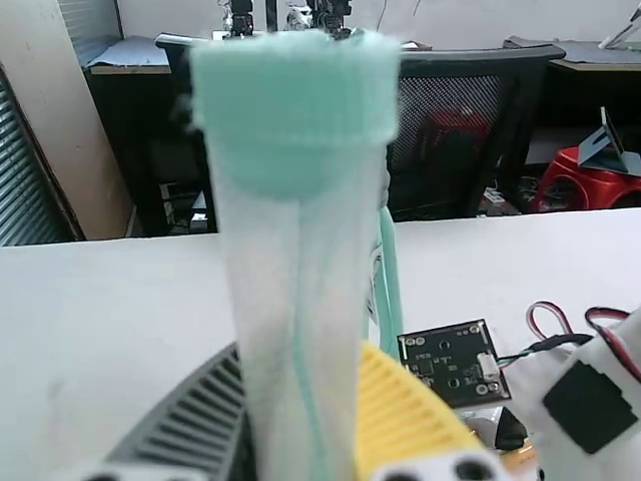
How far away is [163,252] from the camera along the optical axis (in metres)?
0.496

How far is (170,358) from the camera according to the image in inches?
14.48

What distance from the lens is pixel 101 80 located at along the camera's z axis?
4.562 feet

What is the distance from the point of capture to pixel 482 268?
0.486m

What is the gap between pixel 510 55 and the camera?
0.556 meters

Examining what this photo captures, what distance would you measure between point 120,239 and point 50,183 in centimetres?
67.6

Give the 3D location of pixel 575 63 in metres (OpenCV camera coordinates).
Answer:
(0.923, -0.641, 1.649)

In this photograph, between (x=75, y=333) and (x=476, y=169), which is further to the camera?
(x=476, y=169)

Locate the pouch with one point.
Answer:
(295, 252)

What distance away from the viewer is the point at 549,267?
490 millimetres

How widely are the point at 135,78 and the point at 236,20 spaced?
1.557 feet

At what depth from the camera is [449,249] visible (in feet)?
1.697

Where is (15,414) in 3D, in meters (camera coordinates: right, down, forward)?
(-0.217, 0.124, 0.321)

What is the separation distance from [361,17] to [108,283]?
1.765 metres

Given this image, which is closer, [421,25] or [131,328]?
[131,328]

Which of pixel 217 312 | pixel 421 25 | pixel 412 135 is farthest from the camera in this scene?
pixel 421 25

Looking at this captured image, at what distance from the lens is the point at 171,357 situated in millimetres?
369

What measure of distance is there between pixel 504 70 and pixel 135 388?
53.5cm
